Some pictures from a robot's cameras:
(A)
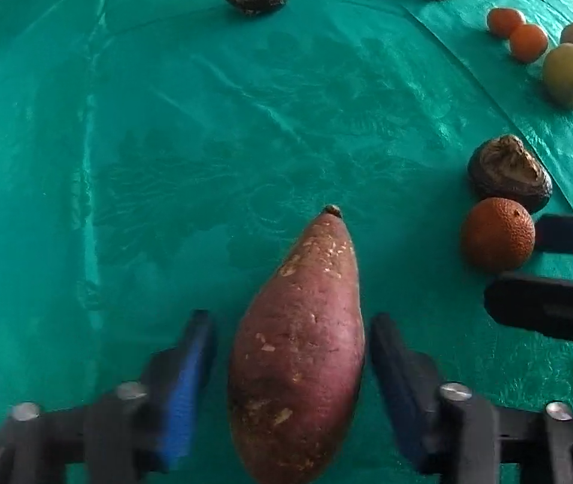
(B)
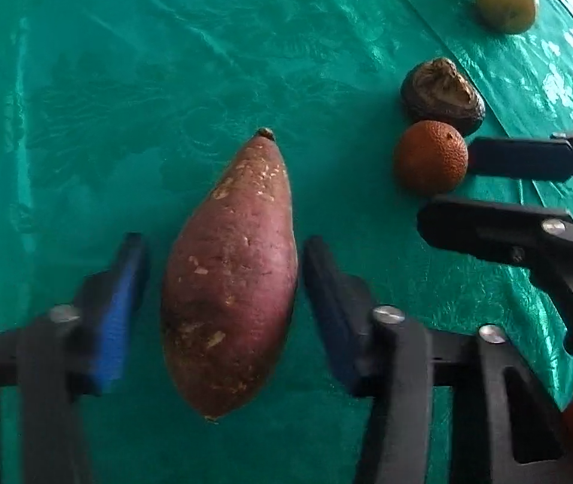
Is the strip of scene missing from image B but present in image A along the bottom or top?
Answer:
top
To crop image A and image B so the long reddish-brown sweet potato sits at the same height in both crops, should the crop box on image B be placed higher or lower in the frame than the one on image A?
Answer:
higher
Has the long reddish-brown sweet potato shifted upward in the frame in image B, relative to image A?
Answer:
yes
